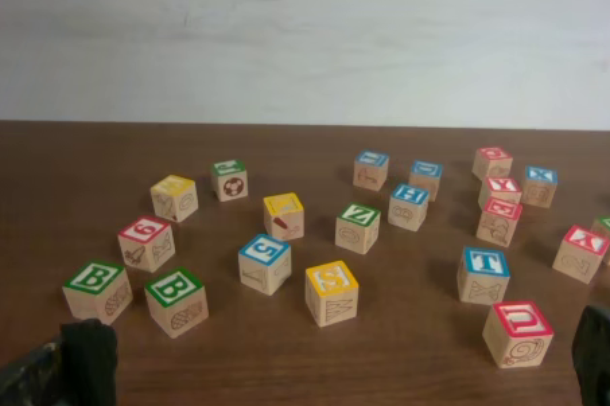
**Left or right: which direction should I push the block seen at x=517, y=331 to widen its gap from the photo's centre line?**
right

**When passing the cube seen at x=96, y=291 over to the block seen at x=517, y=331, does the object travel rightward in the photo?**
yes

